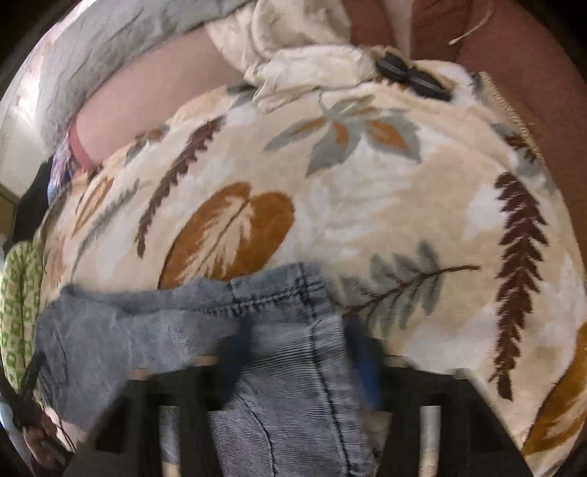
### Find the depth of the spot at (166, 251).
about 208 mm

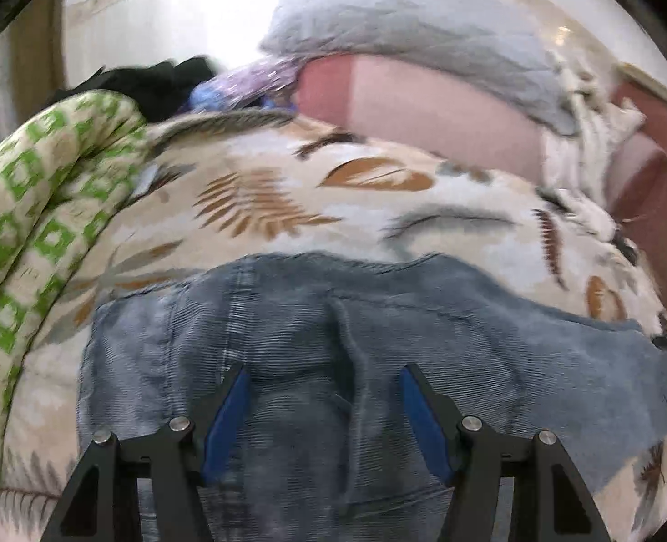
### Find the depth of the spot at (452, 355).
about 136 mm

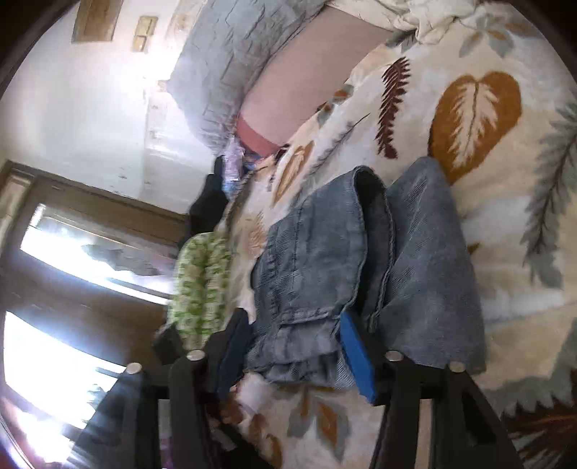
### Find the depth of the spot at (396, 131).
about 222 mm

